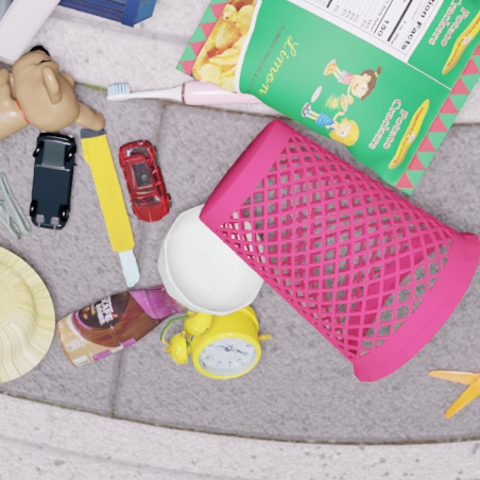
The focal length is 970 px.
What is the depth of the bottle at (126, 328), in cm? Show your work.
Edges: (61, 348), (171, 298)
Actual size: about 13.3 cm
Size in the image = sqrt((171 - 61)^2 + (348 - 298)^2) = 121 px
Depth = focal length * actual size / size in the image = 970 * 13.3 / 121 = 106.6 cm
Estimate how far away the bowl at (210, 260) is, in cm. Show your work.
Edges: (177, 216), (250, 304)
Actual size: about 12.1 cm
Size in the image = sqrt((250 - 177)^2 + (304 - 216)^2) = 114 px
Depth = focal length * actual size / size in the image = 970 * 12.1 / 114 = 103.0 cm
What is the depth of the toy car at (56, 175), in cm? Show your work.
Edges: (56, 132), (48, 228)
Actual size: about 10.3 cm
Size in the image = sqrt((56 - 48)^2 + (228 - 132)^2) = 96 px
Depth = focal length * actual size / size in the image = 970 * 10.3 / 96 = 104.1 cm
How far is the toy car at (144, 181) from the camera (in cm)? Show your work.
Edges: (133, 141), (156, 221)
Actual size: about 8.8 cm
Size in the image = sqrt((156 - 133)^2 + (221 - 141)^2) = 83 px
Depth = focal length * actual size / size in the image = 970 * 8.8 / 83 = 102.8 cm
